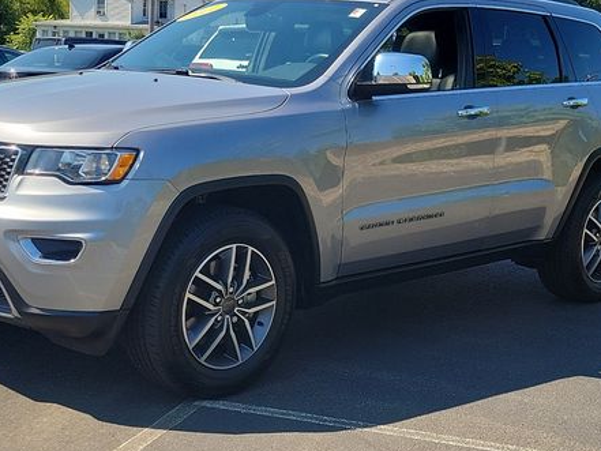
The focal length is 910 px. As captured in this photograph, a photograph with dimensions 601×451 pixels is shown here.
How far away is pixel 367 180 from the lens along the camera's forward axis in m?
4.58

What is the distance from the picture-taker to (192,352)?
411cm

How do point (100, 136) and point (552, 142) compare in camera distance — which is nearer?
point (100, 136)

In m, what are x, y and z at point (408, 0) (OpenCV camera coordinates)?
(0.60, -1.24, 5.00)

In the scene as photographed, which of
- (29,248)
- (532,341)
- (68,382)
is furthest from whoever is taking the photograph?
(532,341)

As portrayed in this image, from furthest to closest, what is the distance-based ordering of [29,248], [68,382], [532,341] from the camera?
[532,341]
[68,382]
[29,248]

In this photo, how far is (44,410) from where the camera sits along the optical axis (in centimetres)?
401

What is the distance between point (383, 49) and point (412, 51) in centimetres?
46

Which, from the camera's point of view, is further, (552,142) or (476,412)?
(552,142)

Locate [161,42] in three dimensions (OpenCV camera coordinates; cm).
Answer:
(-84, -110, 542)

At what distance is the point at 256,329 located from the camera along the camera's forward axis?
4.38m

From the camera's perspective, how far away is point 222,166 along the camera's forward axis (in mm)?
3995

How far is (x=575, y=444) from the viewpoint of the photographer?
4.02 metres

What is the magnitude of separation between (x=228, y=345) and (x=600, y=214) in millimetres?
3145

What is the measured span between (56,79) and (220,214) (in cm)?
125

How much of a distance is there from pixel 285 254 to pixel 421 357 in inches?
45.3

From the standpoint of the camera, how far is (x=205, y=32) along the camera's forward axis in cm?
529

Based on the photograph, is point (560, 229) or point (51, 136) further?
point (560, 229)

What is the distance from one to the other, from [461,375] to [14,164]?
2494mm

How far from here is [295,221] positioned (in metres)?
4.49

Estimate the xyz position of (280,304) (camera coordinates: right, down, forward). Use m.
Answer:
(-0.10, 0.38, 4.37)

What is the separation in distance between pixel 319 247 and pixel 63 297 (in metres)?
1.32

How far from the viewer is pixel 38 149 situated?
3.71 m
